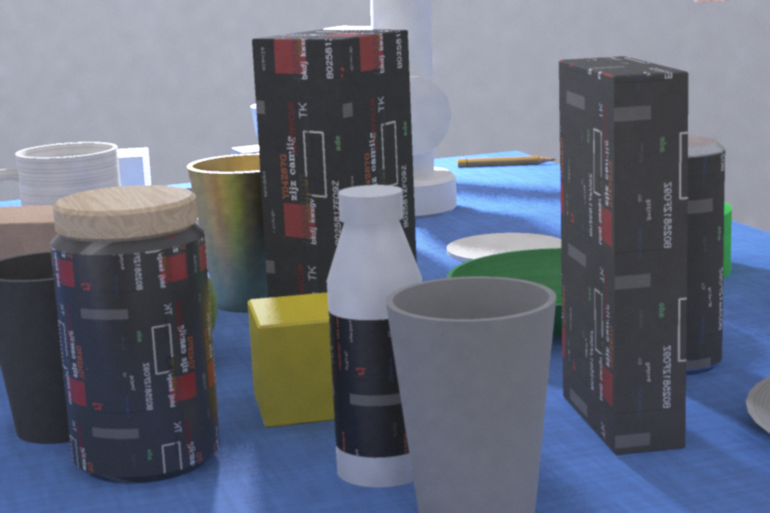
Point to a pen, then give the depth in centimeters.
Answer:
[502, 161], 151.3 centimeters

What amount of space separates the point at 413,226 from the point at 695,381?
0.684 feet

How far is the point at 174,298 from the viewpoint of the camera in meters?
0.655

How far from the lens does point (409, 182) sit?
87.5 cm

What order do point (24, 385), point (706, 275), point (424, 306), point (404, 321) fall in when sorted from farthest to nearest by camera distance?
point (706, 275)
point (24, 385)
point (424, 306)
point (404, 321)

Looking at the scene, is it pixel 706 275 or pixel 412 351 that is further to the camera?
pixel 706 275

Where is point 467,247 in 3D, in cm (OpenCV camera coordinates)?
(6.7, -0.8, 112.3)

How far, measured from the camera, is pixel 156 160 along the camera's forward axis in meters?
4.022

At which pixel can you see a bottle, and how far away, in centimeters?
(366,337), 63.8 centimeters

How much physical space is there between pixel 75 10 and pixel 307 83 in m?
3.241

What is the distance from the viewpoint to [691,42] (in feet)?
13.665

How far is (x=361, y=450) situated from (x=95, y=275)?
0.494 feet

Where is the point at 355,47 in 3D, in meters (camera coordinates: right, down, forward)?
(-0.017, -0.124, 0.814)

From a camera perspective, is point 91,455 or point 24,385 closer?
point 91,455

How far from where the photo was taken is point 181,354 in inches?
26.09

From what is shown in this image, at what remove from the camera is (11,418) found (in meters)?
0.773

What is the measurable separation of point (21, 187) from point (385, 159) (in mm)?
406

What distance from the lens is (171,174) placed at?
4.037 meters

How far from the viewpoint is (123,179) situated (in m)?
1.358
